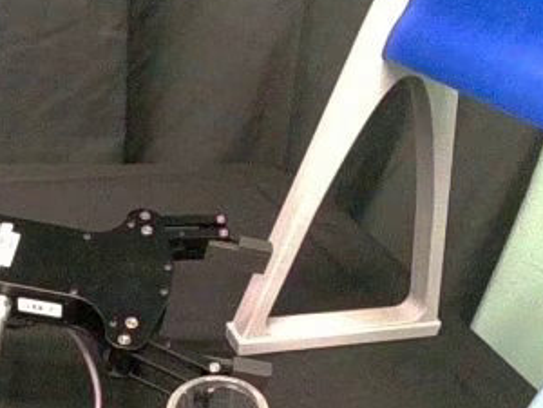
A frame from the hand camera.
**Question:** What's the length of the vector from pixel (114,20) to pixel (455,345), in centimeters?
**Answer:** 44.3 cm

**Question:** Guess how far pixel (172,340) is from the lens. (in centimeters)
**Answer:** 50.0 cm

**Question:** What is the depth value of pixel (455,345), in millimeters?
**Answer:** 557 mm

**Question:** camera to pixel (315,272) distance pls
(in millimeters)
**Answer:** 626 mm

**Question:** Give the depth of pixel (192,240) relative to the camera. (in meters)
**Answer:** 0.369 m

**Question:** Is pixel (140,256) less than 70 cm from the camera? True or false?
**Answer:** true

